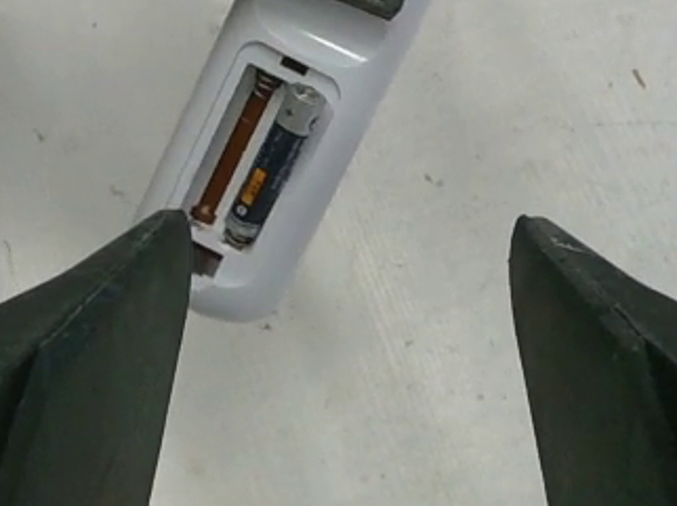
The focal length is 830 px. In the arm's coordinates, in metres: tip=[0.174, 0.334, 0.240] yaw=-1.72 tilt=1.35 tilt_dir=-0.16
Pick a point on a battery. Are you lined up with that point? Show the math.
Battery: at (299, 112)
Going straight down, the gripper lands at: (331, 430)
Gap right in the image ≈ -0.011 m
Gap up in the image ≈ 0.047 m
Image right, in the arm's axes = (cos(yaw), sin(yaw)) = (cos(-1.72), sin(-1.72)) = (-0.149, -0.989)
Image up, in the arm's axes = (-sin(yaw), cos(yaw)) = (0.989, -0.149)
Move = gap right × image right + gap up × image up = -0.011 × (-0.149, -0.989) + 0.047 × (0.989, -0.149) = (0.048, 0.004) m
Target = tip + move = (0.174, 0.334) + (0.048, 0.004) = (0.222, 0.338) m
Length of the move = √(0.048² + 0.004²) = 0.048 m
Lined up (within 0.02 m)? 0.048 ≥ 0.02, so no
